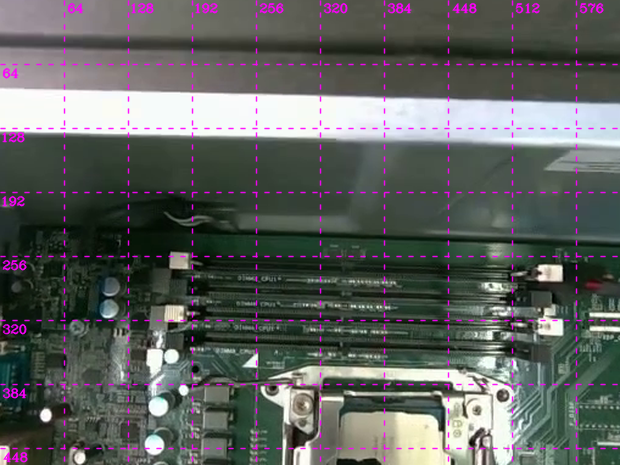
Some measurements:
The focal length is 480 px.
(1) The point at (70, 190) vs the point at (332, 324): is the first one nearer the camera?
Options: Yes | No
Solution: Yes
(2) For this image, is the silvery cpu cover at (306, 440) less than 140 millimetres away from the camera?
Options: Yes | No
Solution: No
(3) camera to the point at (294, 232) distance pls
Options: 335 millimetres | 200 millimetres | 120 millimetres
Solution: 200 millimetres
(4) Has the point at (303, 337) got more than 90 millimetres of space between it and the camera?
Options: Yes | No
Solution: Yes
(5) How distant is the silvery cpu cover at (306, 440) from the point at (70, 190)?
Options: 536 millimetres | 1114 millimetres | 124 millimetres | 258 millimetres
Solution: 124 millimetres
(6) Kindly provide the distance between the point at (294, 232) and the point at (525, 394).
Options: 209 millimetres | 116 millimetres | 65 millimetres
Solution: 116 millimetres
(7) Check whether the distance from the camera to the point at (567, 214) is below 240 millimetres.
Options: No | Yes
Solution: Yes
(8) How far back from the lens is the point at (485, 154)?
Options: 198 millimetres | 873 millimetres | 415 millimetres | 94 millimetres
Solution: 94 millimetres
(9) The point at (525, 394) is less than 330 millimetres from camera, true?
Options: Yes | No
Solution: Yes
